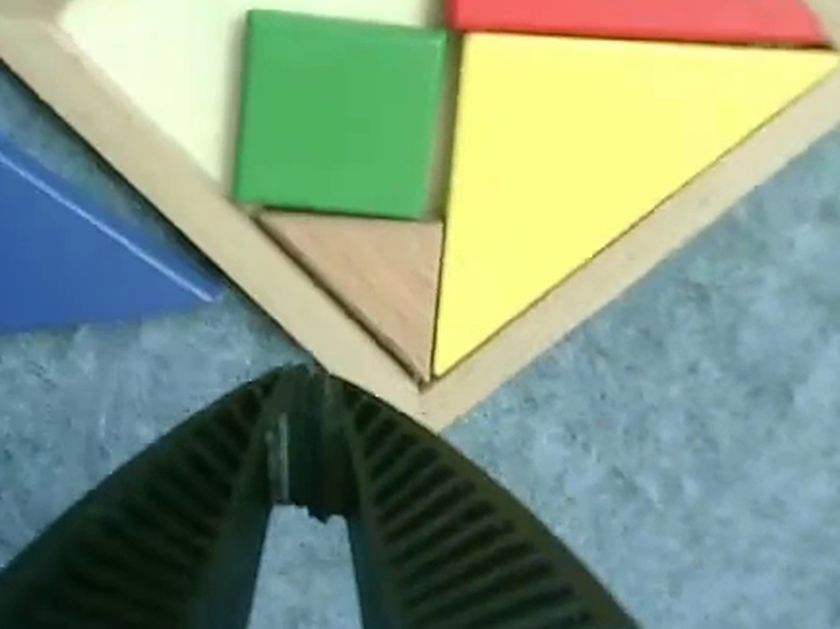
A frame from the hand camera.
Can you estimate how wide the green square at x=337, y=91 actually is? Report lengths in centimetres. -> 3.5 cm.
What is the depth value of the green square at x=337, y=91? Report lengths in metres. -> 0.154 m.
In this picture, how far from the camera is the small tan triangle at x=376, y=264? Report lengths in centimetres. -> 16.5 cm.
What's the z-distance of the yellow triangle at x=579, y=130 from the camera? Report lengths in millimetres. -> 158 mm.
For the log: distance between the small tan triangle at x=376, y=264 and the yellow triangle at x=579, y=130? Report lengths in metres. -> 0.045 m.
